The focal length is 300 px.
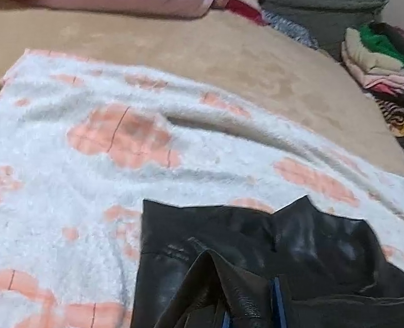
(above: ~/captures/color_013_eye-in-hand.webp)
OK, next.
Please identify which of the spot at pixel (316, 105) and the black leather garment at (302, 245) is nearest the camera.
black leather garment at (302, 245)
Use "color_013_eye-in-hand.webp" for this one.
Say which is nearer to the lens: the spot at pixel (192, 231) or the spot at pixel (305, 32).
spot at pixel (192, 231)
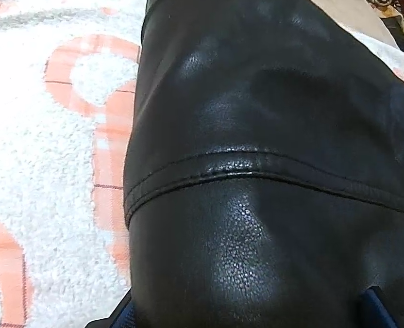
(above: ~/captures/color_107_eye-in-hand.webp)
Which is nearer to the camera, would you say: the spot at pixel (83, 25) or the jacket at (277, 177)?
jacket at (277, 177)
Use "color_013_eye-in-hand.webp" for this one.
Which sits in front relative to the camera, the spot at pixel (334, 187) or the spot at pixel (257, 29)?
spot at pixel (334, 187)
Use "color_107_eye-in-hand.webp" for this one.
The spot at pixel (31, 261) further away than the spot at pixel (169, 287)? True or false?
True.
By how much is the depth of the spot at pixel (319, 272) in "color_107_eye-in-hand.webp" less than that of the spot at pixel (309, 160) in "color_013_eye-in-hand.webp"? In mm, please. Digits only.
429
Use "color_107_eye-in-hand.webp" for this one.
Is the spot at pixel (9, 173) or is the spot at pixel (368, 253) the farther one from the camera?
spot at pixel (9, 173)
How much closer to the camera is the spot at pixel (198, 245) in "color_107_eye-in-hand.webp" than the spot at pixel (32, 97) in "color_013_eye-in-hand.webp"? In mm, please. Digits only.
257
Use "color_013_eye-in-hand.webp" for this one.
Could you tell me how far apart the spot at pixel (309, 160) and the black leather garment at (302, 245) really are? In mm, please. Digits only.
238
